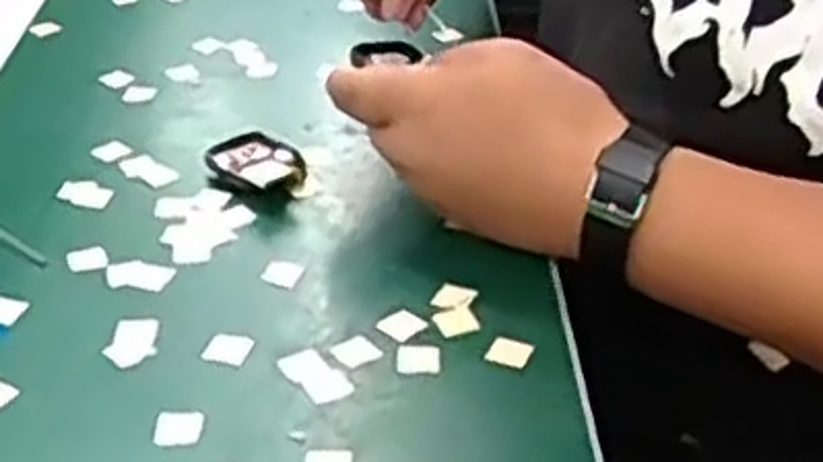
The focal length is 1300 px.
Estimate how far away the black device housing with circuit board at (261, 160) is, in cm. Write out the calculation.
Edge pixels: (205, 164), (306, 164)
Physical size ≈ 5.0 cm
Size in the image = 306 - 205 = 101 px
Distance = focal length × physical size / size in the image = 1300 × 5.0 / 101 = 64.4 cm
